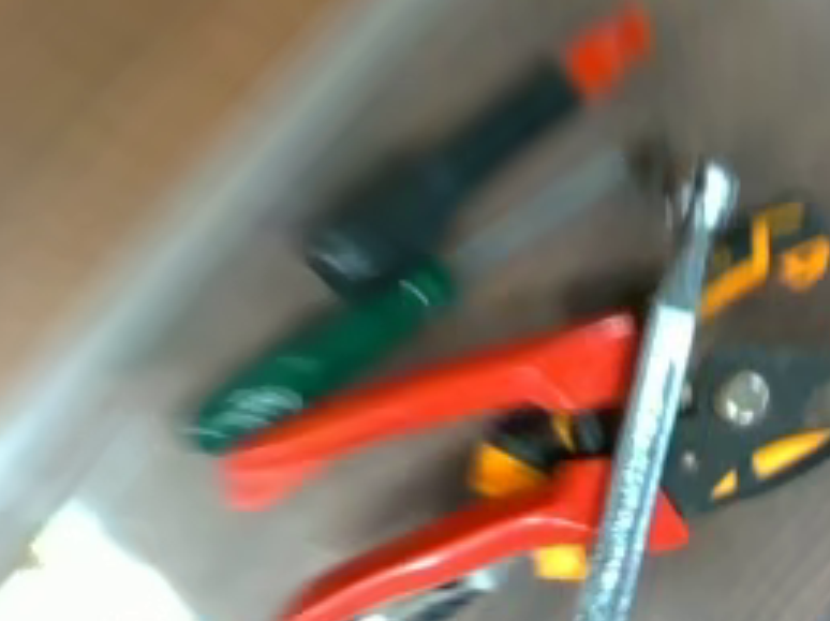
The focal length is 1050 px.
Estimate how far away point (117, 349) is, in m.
0.259
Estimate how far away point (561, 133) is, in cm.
26.0
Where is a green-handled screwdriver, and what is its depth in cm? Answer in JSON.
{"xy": [336, 345], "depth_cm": 24.9}
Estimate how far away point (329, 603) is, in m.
0.237
